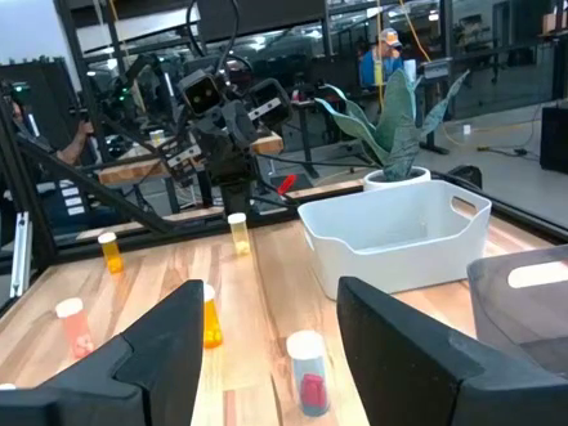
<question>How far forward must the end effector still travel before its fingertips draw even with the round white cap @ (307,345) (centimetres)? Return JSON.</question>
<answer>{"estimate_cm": 16.4}</answer>
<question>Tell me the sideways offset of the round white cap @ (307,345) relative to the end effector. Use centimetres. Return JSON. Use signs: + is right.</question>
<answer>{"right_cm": 3.9}</answer>
